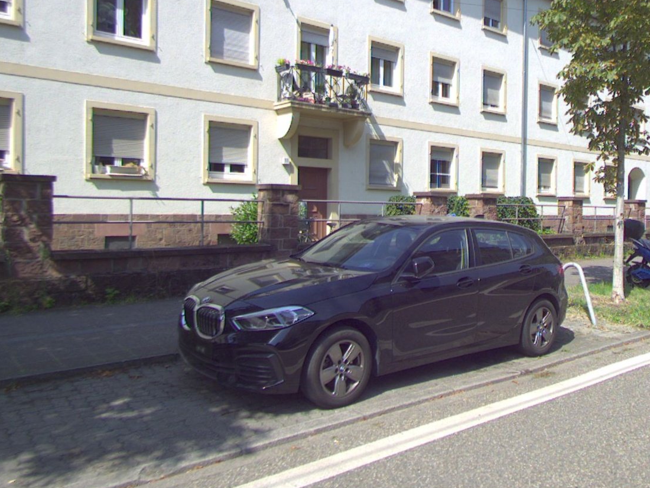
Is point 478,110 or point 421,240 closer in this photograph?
point 421,240

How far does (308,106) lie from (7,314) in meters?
10.3

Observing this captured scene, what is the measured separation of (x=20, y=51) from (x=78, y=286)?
7.32 m

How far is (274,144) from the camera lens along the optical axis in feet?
54.1

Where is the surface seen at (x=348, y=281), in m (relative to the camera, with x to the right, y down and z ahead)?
(0.19, 0.28, 4.62)

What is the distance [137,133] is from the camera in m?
14.6

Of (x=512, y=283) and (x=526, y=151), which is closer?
(x=512, y=283)

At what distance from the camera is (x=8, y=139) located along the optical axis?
13170 mm

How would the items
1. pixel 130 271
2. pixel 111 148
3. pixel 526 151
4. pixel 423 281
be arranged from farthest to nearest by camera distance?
pixel 526 151 > pixel 111 148 > pixel 130 271 > pixel 423 281

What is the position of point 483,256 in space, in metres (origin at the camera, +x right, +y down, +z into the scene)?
(1.83, 0.14, 6.62)

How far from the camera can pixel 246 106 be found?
15.9 meters

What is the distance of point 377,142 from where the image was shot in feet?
61.2

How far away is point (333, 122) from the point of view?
17556 millimetres

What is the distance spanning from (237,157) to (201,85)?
2.00m

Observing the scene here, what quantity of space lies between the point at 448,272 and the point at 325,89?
39.4 ft

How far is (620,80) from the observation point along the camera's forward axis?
8.12 meters

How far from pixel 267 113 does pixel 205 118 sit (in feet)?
5.88

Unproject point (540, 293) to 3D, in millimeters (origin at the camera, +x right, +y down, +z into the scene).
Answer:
(2325, 516, 6127)

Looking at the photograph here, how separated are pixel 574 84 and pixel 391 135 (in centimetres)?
1009

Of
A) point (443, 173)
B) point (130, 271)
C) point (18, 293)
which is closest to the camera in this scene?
point (18, 293)

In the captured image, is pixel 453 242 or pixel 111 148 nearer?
pixel 453 242

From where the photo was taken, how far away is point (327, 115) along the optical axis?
17342 millimetres

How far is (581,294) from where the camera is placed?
8.60 meters
